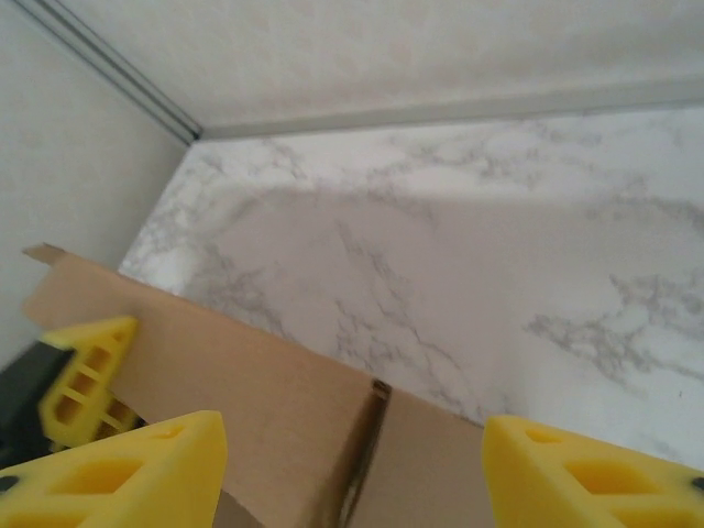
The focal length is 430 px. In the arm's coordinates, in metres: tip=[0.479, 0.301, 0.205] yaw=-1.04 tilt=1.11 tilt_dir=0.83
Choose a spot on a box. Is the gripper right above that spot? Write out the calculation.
Box: pixel (333, 448)
Going straight down, the gripper lands at: (433, 467)
Gap right in the picture ≈ -0.025 m
Gap up in the picture ≈ 0.005 m
Picture right, in the arm's axes = (cos(yaw), sin(yaw)) = (cos(-1.04), sin(-1.04)) = (0.506, -0.862)
Picture up, in the arm's axes = (-sin(yaw), cos(yaw)) = (0.862, 0.506)
Move = gap right × picture right + gap up × picture up = -0.025 × (0.506, -0.862) + 0.005 × (0.862, 0.506) = (-0.008, 0.024) m
New position = tip + move = (0.479, 0.301) + (-0.008, 0.024) = (0.471, 0.325) m
Length of the move = √((-0.008)² + 0.024²) = 0.025 m
Lined up (within 0.02 m)? 0.025 ≥ 0.02, so no
